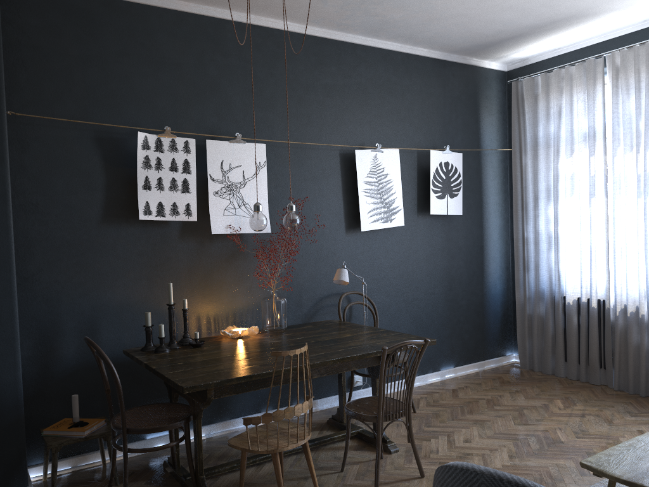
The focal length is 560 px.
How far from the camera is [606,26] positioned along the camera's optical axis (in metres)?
4.60

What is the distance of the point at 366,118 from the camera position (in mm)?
4699

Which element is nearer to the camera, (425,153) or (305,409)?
(305,409)

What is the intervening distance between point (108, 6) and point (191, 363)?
2312 millimetres

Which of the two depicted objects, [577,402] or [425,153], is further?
[425,153]

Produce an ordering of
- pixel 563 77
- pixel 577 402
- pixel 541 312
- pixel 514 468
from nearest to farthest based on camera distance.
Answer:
pixel 514 468 < pixel 577 402 < pixel 563 77 < pixel 541 312

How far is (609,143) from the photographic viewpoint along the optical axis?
4628mm

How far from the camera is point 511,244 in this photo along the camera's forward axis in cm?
572

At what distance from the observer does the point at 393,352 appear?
2957mm

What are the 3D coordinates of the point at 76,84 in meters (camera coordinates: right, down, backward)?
(-1.53, -1.04, -3.47)

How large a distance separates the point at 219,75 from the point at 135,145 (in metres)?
0.81

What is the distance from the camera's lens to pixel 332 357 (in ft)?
10.1

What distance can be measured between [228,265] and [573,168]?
3.13 metres

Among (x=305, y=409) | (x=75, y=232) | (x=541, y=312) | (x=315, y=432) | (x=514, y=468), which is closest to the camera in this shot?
(x=305, y=409)

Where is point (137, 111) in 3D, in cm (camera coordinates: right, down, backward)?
(-122, -92, -367)

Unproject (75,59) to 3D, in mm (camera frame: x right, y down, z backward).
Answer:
(-1538, -1191, -3466)

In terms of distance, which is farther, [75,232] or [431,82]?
[431,82]

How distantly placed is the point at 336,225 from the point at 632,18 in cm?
285

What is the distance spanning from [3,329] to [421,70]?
387 cm

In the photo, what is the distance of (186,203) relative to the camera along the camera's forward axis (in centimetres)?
376

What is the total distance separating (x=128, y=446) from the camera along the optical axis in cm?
365

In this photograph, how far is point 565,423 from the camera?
12.9ft

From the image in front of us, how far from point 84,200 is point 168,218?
52cm
